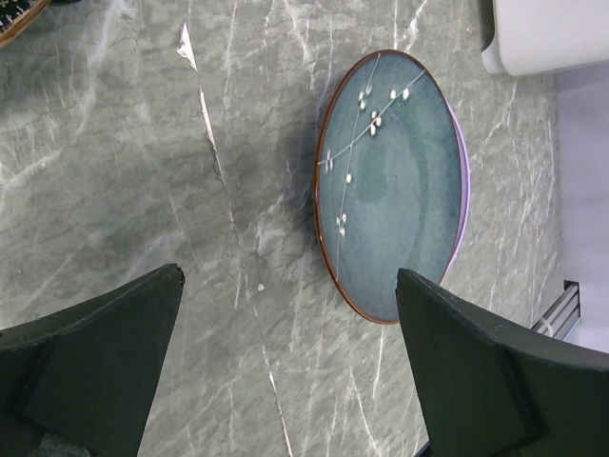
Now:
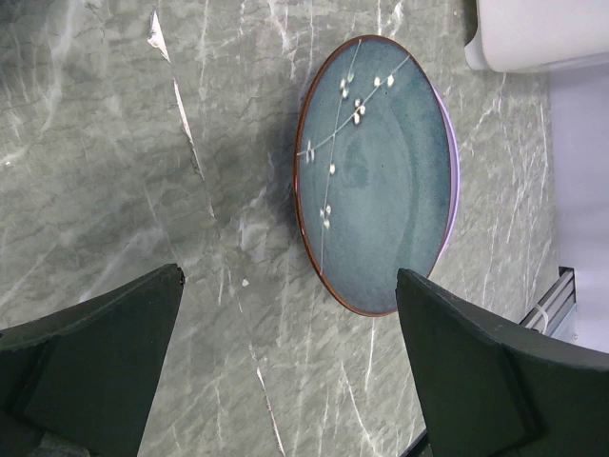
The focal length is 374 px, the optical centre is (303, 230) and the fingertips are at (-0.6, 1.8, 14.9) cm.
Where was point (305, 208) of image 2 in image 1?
[323, 215]
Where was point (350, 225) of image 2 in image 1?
[364, 233]
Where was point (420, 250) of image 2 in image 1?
[430, 260]
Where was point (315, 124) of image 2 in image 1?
[335, 134]
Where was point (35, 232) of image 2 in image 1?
[65, 232]
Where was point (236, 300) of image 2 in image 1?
[252, 304]
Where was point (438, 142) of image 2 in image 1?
[449, 154]
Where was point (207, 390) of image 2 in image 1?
[221, 392]
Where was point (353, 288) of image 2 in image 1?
[366, 296]
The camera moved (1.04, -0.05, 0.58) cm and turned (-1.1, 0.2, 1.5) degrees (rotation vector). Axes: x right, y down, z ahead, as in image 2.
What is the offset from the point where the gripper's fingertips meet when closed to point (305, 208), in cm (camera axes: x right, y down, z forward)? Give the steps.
Same point in image 1: (323, 215)
Lens distortion: small
Corrected for the turn = (323, 215) rotated by (1.1, -0.2, -1.5) degrees = (321, 207)
Shift in x = 321 - 305 = 16 px
Pixels from centre = 321 - 303 = 18 px
Depth = (focal length * move right - pixels from centre * move ahead) / shift = (374 * 1.04 - 18 * 0.58) / 16 = (388.96 - 10.44) / 16 = 378.52 / 16 = 23.7 cm
Right of the camera = (x - centre x) * depth / focal length = (305 - 303) * 23.7 / 374 = 0.1 cm
Down from the camera = (y - centre y) * depth / focal length = (208 - 230) * 23.7 / 374 = -1.4 cm
From the fingertips = (right, down, depth) - fingertips = (0.1, -1.4, 23.7) - (-0.6, 1.8, 14.9) = (0.7, -3.2, 8.8) cm
Between the fingers? no
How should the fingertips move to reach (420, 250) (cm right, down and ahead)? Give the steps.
Same point in image 1: (430, 260)
Lens distortion: small
Corrected for the turn = (430, 260) rotated by (1.1, -0.2, -1.5) degrees = (429, 249)
Shift in x = 429 - 420 = 9 px, too small to triangulate
Estimated depth ≈ 34.5 cm
Right of the camera = (x - centre x) * depth / focal length = (420 - 303) * 34.5 / 374 = 10.8 cm
Down from the camera = (y - centre y) * depth / focal length = (250 - 230) * 34.5 / 374 = 1.8 cm
From the fingertips = (right, down, depth) - fingertips = (10.8, 1.8, 34.5) - (-0.6, 1.8, 14.9) = (11.4, 0.0, 19.6) cm
Between the fingers? no
